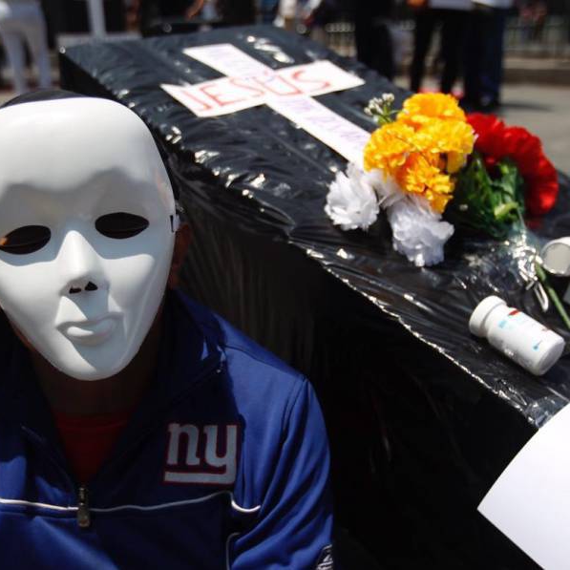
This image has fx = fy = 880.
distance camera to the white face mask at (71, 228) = 70 centimetres
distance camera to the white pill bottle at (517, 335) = 85 centimetres
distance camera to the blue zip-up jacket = 77 centimetres
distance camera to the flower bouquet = 98 centimetres
